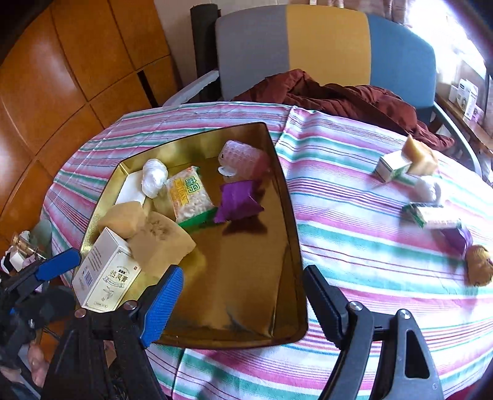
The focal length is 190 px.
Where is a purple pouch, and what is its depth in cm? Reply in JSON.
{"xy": [238, 203], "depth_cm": 21.0}
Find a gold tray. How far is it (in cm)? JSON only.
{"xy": [247, 261], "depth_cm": 20.4}
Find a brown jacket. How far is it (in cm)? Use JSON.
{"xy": [370, 104], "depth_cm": 34.3}
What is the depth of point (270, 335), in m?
0.155
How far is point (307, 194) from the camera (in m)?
0.238
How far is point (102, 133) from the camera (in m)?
0.606
